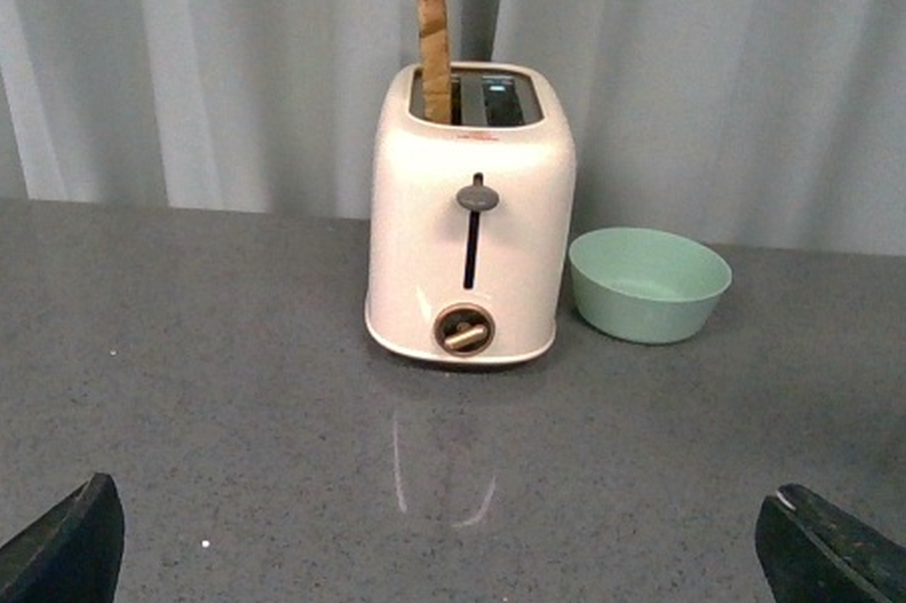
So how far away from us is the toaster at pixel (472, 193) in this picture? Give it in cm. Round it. roughly 47 centimetres
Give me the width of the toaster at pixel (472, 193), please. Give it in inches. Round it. roughly 5 inches
